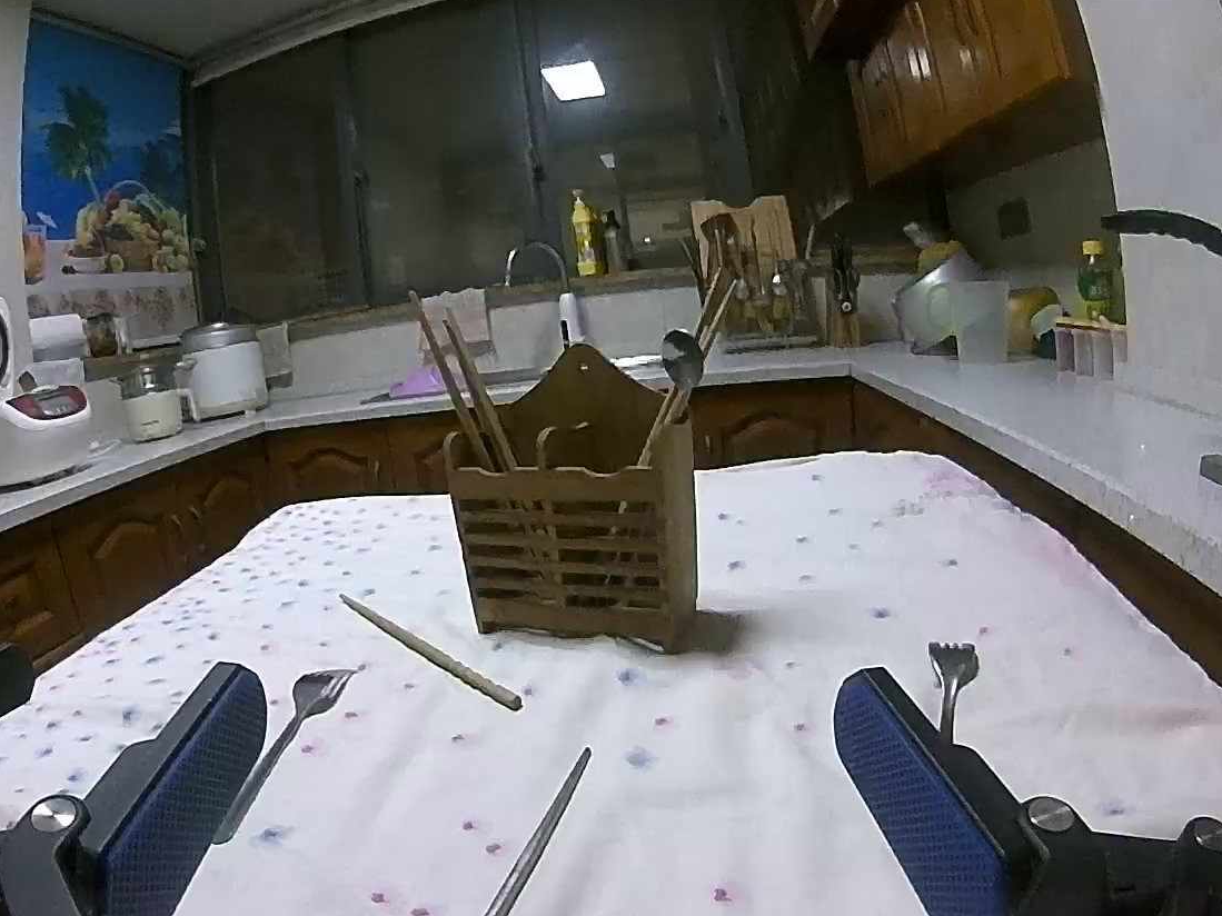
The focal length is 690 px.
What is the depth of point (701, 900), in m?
0.211
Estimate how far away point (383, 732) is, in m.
0.351
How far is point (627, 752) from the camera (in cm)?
31.1
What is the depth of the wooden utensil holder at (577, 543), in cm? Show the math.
True span ≈ 19.0 cm
Opposite edges: (567, 350), (573, 635)
Span in the image = √((573 - 567)² + (635 - 350)²) = 285 px
Depth = focal length · true span / span in the image = 690 · 19.0 / 285 = 46.0 cm
